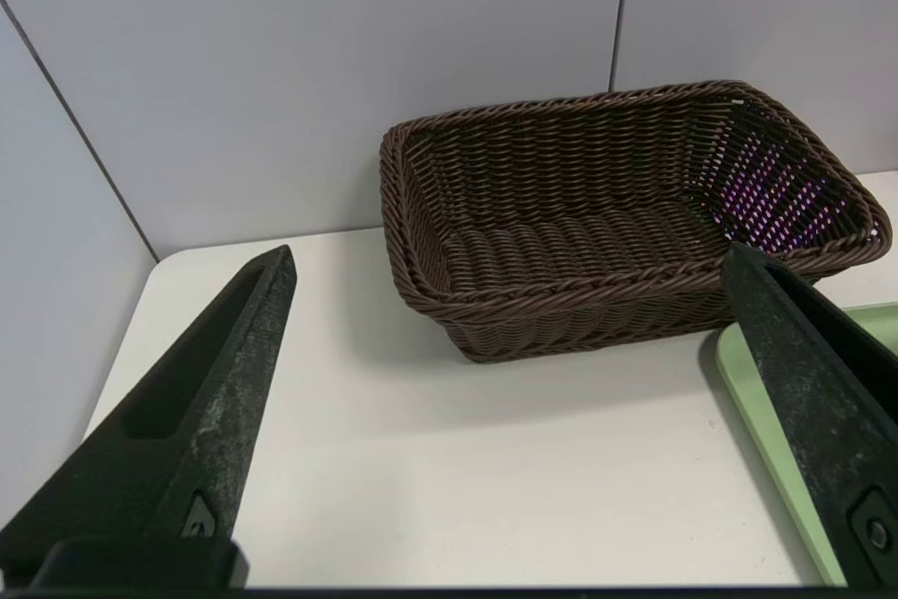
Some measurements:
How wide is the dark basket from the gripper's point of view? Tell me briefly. The dark basket: about 189 mm.
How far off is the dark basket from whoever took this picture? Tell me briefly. The dark basket sits about 490 mm away.
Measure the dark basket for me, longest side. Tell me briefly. It comes to about 297 mm.
